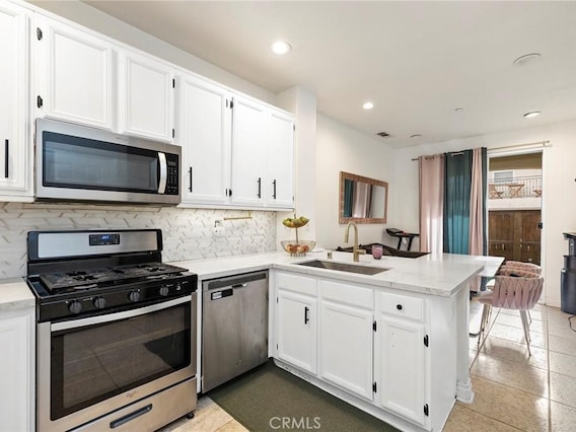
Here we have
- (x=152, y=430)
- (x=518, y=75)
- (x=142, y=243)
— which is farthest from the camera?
(x=518, y=75)

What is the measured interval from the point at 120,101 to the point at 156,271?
1.15 metres

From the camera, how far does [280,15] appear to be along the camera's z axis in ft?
6.94

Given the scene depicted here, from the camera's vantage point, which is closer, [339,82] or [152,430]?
[152,430]

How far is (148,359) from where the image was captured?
5.71 feet

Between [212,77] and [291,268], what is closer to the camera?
[291,268]

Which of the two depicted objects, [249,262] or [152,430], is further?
[249,262]

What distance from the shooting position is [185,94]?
7.56 ft

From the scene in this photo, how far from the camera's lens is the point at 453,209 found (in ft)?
16.8

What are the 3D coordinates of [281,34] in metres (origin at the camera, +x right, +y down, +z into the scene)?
(-0.05, -1.46, 2.34)

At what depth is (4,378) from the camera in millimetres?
1334

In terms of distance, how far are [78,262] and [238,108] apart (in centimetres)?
174

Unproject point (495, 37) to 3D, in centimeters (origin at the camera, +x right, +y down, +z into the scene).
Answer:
(166, -143, 224)

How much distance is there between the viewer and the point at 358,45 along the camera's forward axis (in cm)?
244

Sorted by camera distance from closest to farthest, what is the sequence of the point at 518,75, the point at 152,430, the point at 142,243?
1. the point at 152,430
2. the point at 142,243
3. the point at 518,75

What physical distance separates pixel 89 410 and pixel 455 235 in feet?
17.8

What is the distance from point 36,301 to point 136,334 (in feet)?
1.66

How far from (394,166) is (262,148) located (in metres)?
4.02

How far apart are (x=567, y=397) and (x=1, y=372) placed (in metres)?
3.48

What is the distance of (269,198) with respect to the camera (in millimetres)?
2945

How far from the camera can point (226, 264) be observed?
2.43 metres

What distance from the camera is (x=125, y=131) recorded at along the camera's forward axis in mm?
1977

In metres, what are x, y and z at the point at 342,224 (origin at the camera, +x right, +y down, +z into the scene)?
(0.84, 0.13, 4.40)
